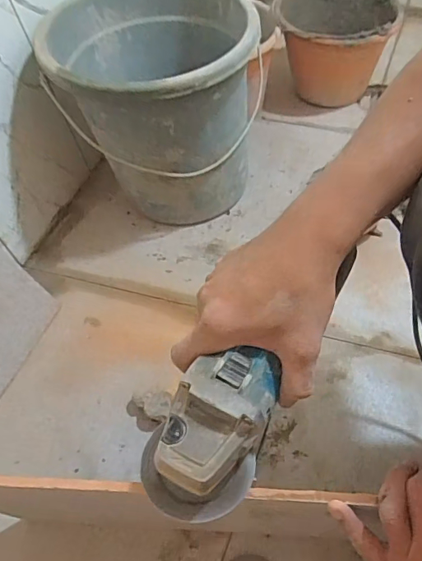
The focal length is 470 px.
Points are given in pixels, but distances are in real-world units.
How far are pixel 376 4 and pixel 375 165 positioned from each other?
91.6 centimetres

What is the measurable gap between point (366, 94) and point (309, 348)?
3.068ft

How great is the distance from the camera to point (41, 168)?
909mm

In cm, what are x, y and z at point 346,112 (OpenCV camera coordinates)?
(30.1, -35.3, 102.7)

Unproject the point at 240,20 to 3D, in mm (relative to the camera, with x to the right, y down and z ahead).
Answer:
(55, -375, 753)

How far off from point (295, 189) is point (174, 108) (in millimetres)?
306

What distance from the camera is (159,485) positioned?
34.3 centimetres

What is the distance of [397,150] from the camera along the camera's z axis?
31.8 cm

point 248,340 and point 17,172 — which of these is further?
point 17,172

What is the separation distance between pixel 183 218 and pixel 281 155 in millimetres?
248

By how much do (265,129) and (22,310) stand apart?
1.979ft

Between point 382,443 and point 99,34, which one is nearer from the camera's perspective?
point 382,443

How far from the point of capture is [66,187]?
0.963m

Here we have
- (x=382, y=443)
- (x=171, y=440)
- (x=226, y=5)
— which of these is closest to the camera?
(x=171, y=440)

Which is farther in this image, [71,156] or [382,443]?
[71,156]

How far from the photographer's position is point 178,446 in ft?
1.018

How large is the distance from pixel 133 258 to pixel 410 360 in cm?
49.6

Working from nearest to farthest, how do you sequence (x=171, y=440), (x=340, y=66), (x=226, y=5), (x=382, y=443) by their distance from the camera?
(x=171, y=440) < (x=382, y=443) < (x=226, y=5) < (x=340, y=66)

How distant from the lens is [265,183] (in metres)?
0.931

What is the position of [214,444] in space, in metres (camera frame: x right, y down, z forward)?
(0.004, 0.113, 0.307)

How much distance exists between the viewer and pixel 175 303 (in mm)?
788

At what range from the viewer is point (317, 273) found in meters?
0.311

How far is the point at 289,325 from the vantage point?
1.021ft
